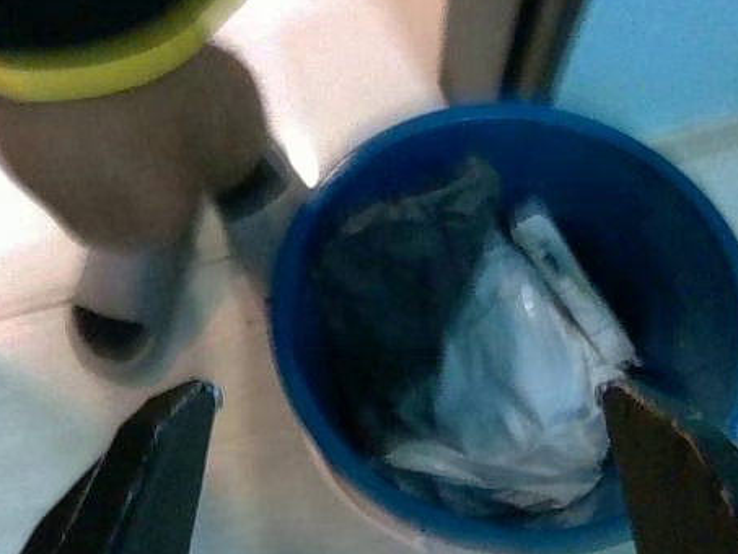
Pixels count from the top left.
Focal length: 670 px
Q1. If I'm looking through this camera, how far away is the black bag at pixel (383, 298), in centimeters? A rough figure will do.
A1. 49 cm

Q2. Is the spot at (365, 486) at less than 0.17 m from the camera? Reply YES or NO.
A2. NO

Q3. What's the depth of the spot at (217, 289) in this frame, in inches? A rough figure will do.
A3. 27 in

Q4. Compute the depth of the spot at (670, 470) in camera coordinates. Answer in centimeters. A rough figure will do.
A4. 9 cm

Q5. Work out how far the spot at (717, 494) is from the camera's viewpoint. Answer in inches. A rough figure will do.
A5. 3 in

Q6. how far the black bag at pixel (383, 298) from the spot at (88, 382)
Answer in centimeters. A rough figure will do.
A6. 35 cm

